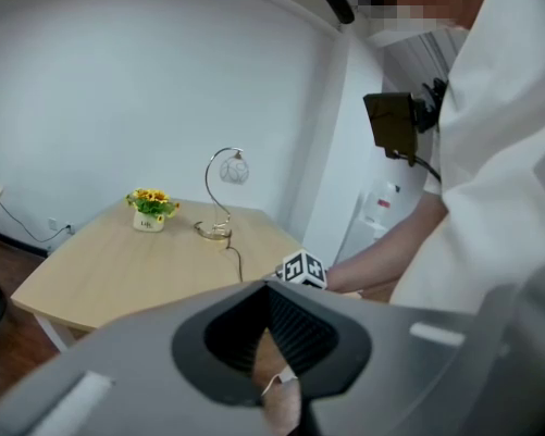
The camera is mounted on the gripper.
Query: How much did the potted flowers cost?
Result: I can't tell their price from the photo.
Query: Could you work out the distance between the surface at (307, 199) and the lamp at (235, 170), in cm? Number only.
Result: 80.4
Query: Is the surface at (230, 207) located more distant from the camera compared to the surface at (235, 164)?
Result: Yes.
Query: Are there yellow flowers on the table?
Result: Yes, there are yellow flowers on the table.
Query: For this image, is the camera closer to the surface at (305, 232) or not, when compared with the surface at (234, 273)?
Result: No.
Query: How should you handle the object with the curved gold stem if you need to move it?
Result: I should grip it gently by its stem or base, keep it upright, and avoid pulling on its cord or knocking its shade.
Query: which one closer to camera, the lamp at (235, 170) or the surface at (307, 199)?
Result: lamp at (235, 170)
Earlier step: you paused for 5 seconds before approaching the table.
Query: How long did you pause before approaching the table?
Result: I paused for 5 seconds before approaching the table.
